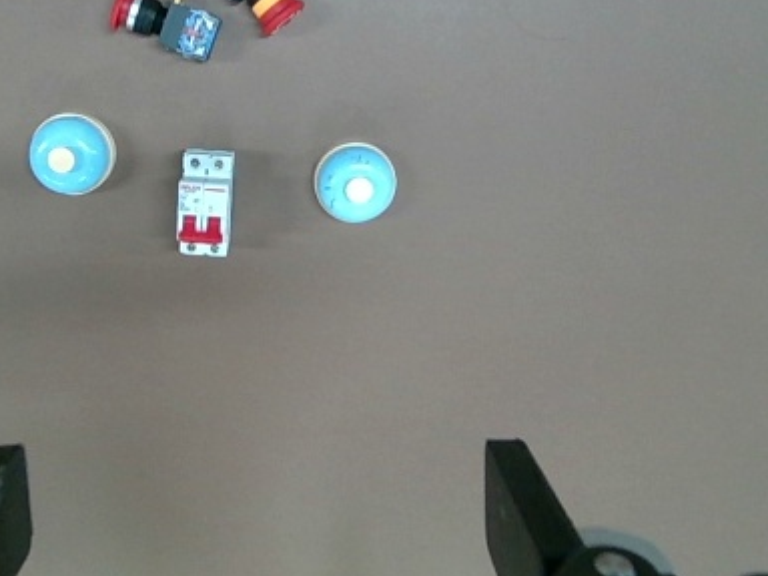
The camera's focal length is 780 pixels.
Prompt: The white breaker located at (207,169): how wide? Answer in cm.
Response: 3.7 cm.

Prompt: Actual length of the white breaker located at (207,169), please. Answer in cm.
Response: 7.7 cm.

